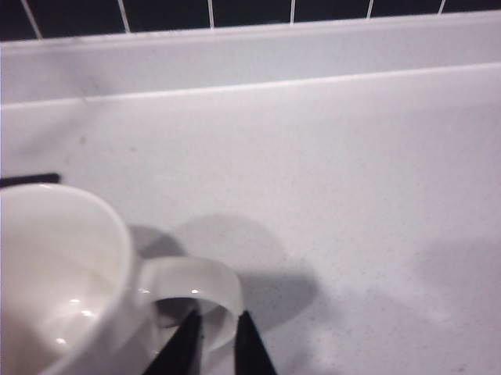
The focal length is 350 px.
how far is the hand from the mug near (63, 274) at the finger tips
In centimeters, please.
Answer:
Around 12.0 centimeters
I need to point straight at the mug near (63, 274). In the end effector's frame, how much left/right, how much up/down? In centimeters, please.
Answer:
Left: 8.8 centimeters, then down: 4.9 centimeters
